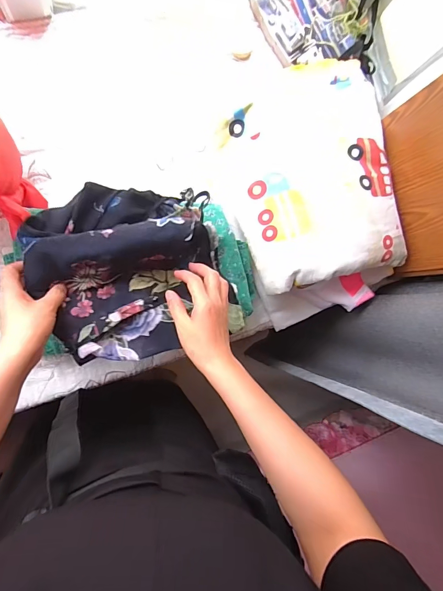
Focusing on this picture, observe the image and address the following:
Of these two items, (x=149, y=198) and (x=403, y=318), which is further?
(x=403, y=318)

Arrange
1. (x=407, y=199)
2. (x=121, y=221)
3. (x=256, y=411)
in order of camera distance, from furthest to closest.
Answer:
(x=407, y=199) > (x=121, y=221) > (x=256, y=411)

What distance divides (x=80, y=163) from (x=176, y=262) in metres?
0.25

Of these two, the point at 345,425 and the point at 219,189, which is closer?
the point at 219,189

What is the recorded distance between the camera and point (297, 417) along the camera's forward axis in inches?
54.47

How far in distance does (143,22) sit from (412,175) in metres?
0.54

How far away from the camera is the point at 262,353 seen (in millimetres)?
1283

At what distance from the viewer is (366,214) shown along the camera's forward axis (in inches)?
23.57

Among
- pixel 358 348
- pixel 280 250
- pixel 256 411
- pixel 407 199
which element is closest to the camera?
pixel 256 411

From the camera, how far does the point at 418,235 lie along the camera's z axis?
0.63 metres

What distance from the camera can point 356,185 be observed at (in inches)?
23.55

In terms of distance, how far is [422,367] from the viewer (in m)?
0.59

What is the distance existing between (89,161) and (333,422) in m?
0.99

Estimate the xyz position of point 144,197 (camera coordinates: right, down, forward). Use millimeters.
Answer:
(-112, -141, 513)

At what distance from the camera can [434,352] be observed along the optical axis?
55.1cm

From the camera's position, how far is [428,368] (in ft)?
1.89

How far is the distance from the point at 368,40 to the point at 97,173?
1.876 ft

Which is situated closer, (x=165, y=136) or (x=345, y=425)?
(x=165, y=136)

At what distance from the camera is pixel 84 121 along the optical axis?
0.62 meters

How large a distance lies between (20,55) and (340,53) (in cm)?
55.9

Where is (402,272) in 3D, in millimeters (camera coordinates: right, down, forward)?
(353, -44, 691)

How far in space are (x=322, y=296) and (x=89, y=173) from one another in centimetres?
46.9

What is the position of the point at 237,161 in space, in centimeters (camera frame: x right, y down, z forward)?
(2.8, -23.4, 61.9)
